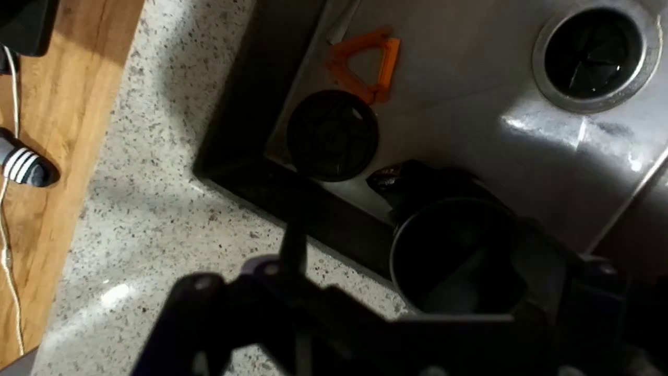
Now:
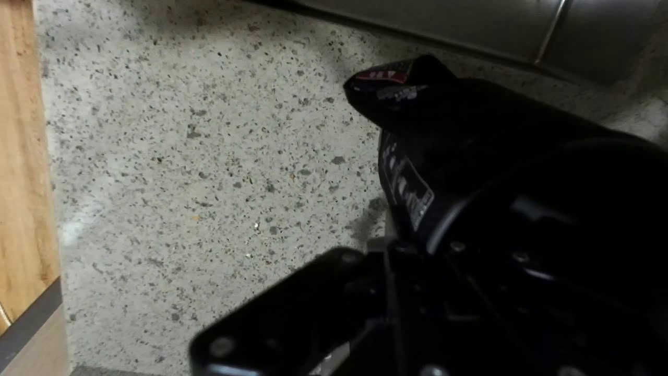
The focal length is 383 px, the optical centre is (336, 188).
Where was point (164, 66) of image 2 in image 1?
[173, 240]
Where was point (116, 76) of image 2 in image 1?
[133, 235]
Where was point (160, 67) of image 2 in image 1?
[170, 240]
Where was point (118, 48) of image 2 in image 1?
[142, 216]
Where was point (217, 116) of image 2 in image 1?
hidden
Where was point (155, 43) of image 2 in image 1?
[172, 221]
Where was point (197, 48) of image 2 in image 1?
[204, 236]
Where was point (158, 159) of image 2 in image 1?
[144, 308]
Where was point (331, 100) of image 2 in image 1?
hidden
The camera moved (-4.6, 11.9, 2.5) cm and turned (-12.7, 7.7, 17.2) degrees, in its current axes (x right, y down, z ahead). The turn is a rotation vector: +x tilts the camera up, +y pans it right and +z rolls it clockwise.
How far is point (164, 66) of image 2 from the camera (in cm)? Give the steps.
Match in image 1: (173, 240)
Lens distortion: small
Corrected for the turn = (173, 240) rotated by (12.7, -7.7, -17.2) degrees = (124, 212)
Shift in y = 212 - 66 = 146 px
Pixels from centre = 212 - 188 = 24 px
Depth = (focal length × move down - pixels from centre × move ahead) / shift = (383 × 11.9 - 24 × 2.5) / 146 = (4557.7 - 60) / 146 = 4497.7 / 146 = 30.8 cm
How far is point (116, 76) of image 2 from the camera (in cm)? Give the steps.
Match in image 1: (133, 235)
Lens distortion: small
Corrected for the turn = (133, 235) rotated by (12.7, -7.7, -17.2) degrees = (80, 221)
Shift in y = 221 - 76 = 145 px
Pixels from centre = 221 - 188 = 33 px
Depth = (focal length × move down - pixels from centre × move ahead) / shift = (383 × 11.9 - 33 × 2.5) / 145 = (4557.7 - 82.5) / 145 = 4475.2 / 145 = 30.9 cm
